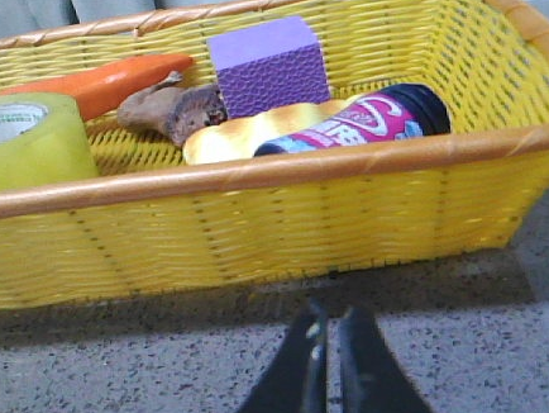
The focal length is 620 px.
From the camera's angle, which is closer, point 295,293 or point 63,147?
point 295,293

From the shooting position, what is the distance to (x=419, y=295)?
0.24 metres

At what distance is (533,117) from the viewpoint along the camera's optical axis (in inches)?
9.23

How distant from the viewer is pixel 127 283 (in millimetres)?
250

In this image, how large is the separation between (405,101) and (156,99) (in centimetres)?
18.9

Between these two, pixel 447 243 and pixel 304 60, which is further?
pixel 304 60

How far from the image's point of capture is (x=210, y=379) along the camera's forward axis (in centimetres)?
22.4

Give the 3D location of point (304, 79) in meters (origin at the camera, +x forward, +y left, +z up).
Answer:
(0.340, -0.016, 0.070)

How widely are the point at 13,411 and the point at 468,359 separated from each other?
0.16 meters

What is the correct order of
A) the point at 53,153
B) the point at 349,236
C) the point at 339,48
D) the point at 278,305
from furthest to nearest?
the point at 339,48 > the point at 53,153 > the point at 278,305 > the point at 349,236

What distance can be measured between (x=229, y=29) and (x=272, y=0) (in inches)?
1.45

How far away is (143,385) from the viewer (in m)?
0.23

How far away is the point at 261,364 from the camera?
0.23m

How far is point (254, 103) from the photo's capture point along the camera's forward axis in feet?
1.12

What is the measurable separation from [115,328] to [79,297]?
0.02 meters

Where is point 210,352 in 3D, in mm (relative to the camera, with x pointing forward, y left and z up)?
(235, 23, -54)

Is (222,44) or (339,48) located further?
(339,48)

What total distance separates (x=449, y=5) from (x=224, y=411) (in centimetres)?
29.7

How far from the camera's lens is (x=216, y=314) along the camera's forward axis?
0.25 meters

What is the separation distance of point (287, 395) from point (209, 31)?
1.288 ft

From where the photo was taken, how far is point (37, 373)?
24.5cm

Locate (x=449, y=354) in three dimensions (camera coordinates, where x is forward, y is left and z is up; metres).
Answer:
(0.210, -0.060, -0.050)

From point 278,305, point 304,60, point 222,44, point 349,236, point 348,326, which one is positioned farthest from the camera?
point 222,44
